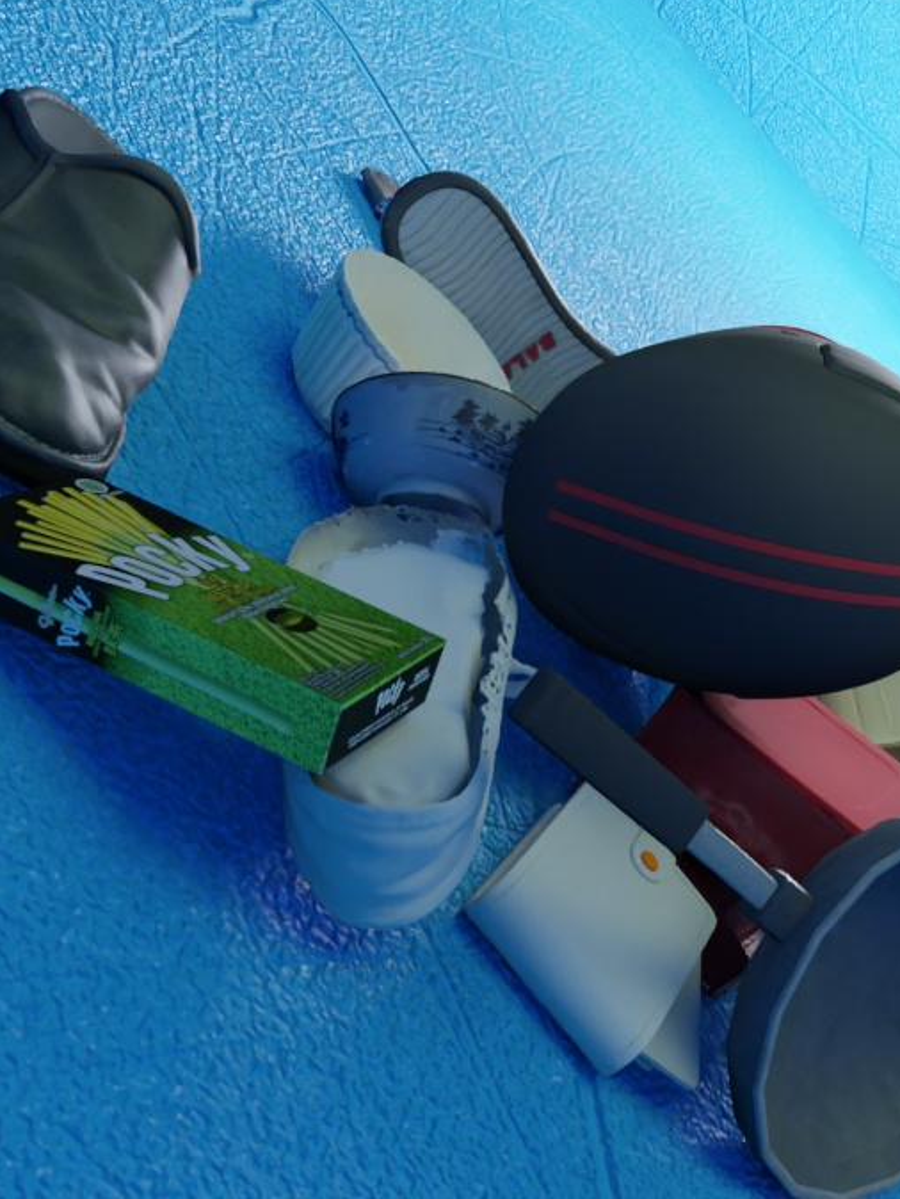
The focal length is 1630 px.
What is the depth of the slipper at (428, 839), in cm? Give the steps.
Edges: (399, 505), (388, 930)
Physical span parallel to the image plane ~ 16.7 cm
Apparent span = sqrt((399 - 388)**2 + (930 - 505)**2) = 425 px
Depth = focal length * physical span / apparent span = 1630 * 16.7 / 425 = 64.0 cm
